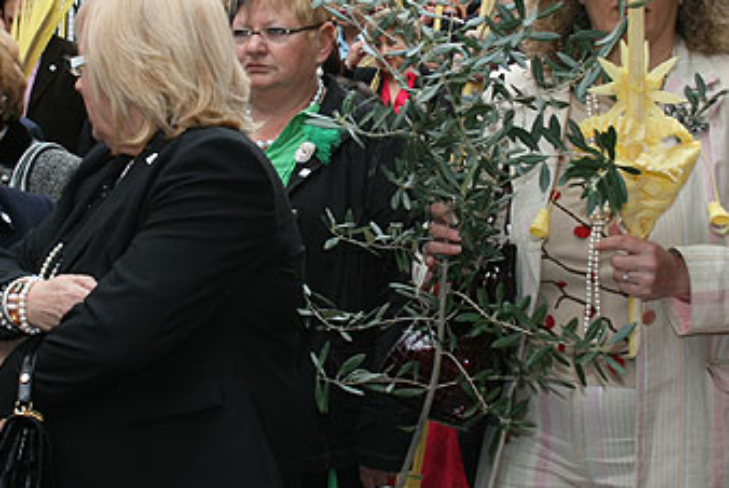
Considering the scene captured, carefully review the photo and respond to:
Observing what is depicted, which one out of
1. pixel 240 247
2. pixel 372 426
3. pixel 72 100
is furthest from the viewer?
pixel 72 100

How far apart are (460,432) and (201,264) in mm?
874

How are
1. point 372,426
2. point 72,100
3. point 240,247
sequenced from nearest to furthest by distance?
point 240,247 < point 372,426 < point 72,100

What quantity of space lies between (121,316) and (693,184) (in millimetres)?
1202

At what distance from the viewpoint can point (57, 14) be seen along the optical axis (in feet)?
21.0

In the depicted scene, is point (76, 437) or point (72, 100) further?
point (72, 100)

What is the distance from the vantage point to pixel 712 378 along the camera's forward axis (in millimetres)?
3293

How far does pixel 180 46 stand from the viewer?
298 cm

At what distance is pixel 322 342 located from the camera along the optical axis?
3.86 meters

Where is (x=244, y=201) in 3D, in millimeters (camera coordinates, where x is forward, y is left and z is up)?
(2886, 208, 73)

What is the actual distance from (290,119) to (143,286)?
1.60m

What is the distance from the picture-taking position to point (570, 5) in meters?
3.47

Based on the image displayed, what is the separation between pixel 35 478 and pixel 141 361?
280 millimetres

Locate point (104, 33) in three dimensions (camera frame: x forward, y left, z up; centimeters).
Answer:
(298, 47, 38)

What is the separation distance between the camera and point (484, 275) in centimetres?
323

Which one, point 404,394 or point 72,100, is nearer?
point 404,394

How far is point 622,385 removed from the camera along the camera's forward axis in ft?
10.7

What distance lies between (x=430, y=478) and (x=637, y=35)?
2.57m

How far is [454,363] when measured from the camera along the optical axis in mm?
3248

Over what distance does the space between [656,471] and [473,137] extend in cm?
77

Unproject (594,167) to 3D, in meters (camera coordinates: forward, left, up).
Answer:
(2.79, -0.38, 0.13)

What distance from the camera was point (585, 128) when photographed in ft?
9.64
